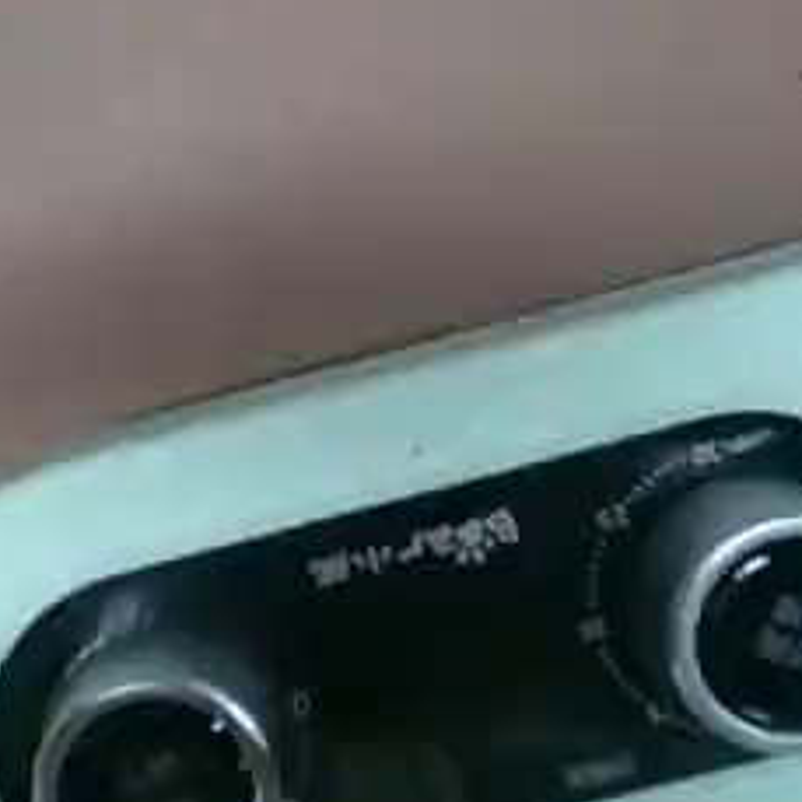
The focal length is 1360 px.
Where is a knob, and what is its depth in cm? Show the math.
Pixel: (775, 628)
Edge pixels: (762, 752), (791, 480)
Size in the image = √((791 − 762)² + (752 − 480)²) = 274 px
Physical size ≈ 3.5 cm
Depth = focal length × physical size / size in the image = 1360 × 3.5 / 274 = 17.4 cm
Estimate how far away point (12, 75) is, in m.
0.24
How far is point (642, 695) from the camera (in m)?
0.19
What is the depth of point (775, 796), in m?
0.19
